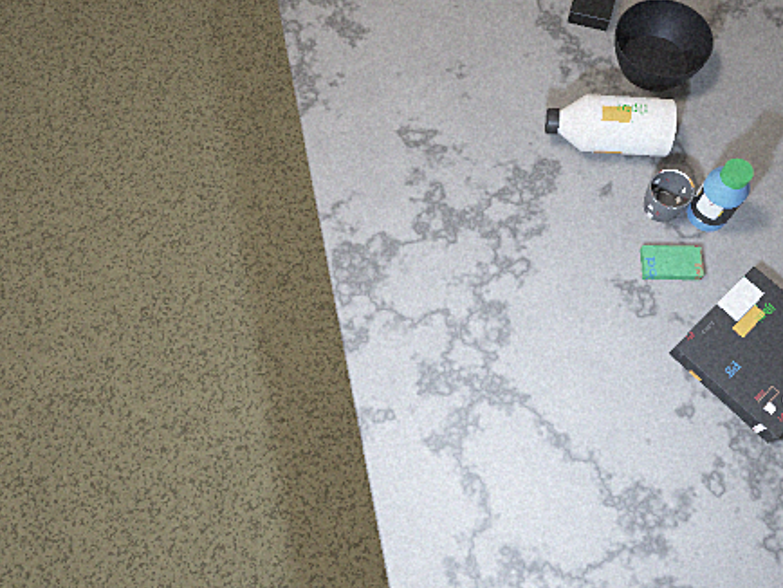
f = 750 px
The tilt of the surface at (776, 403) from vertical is 90°.
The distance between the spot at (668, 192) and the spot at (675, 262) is 0.094 m.
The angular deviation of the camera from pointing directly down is 22°.
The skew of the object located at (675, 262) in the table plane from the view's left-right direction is 2°.
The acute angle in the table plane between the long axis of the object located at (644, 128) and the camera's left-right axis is 5°.
